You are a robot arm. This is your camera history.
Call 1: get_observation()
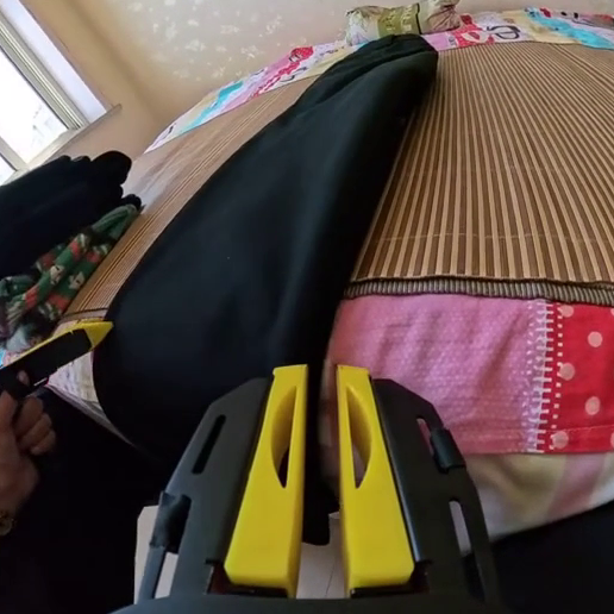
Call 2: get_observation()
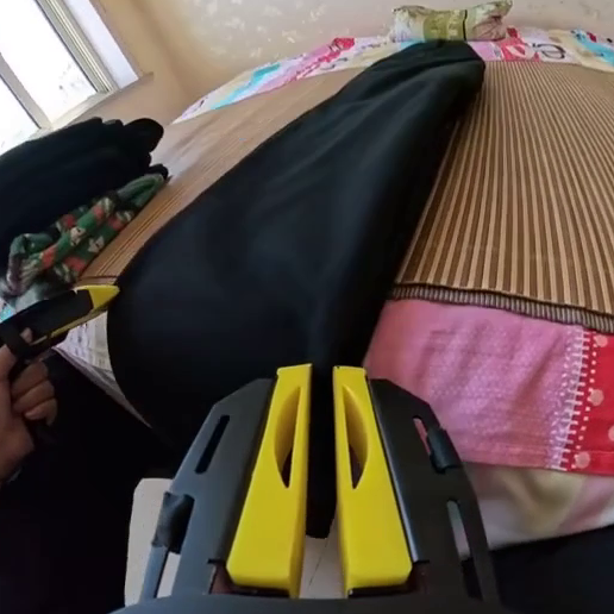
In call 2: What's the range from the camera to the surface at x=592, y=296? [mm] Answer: approximately 181mm
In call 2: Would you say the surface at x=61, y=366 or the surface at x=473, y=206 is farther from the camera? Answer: the surface at x=61, y=366
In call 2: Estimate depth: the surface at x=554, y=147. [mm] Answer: approximately 341mm
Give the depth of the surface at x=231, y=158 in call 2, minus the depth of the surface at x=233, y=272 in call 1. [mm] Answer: 321mm
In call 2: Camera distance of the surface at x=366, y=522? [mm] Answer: approximately 60mm
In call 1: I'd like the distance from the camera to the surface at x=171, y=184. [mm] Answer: approximately 757mm
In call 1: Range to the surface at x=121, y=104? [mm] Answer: approximately 1939mm
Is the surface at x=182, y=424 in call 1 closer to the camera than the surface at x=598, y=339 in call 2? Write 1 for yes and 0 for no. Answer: 0
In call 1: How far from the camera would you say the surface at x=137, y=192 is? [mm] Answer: approximately 919mm
